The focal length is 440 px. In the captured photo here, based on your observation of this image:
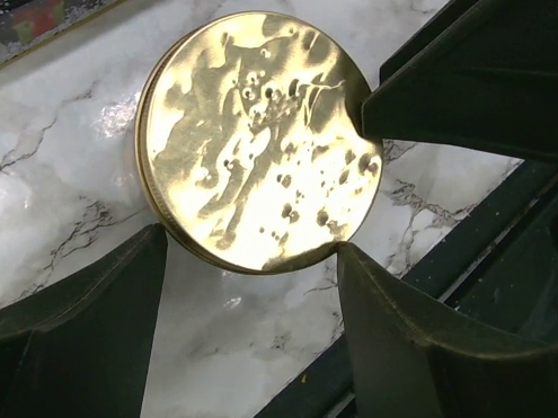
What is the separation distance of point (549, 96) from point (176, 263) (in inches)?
5.81

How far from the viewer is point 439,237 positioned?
25.4cm

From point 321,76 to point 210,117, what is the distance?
0.042 m

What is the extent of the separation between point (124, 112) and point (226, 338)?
0.107 metres

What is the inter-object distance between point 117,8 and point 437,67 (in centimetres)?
13.4

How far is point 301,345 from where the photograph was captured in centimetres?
21.3

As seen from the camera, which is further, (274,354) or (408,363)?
(274,354)

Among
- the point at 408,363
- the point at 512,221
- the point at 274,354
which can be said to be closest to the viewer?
the point at 408,363

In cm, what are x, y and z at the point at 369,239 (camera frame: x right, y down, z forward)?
(4.7, 1.6, 23.3)

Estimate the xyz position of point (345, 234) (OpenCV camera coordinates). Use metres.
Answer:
(0.022, 0.009, 0.148)

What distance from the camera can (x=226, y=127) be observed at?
130 millimetres

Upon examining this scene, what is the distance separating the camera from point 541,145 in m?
0.126

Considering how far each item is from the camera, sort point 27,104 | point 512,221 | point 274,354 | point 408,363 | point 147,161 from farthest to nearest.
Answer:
point 512,221, point 274,354, point 27,104, point 147,161, point 408,363

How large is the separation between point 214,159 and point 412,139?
2.56 inches

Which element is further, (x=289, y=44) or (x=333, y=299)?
(x=333, y=299)

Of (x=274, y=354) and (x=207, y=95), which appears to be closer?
(x=207, y=95)

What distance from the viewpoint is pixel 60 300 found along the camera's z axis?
0.094 meters

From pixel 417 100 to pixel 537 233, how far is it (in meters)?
0.206

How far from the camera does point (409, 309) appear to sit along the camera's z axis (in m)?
0.089

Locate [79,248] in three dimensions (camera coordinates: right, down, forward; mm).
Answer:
(-79, 16, 173)

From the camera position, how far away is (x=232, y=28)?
0.131 meters

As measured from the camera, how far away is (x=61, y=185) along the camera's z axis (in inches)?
6.74

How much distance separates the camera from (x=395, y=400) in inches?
3.20
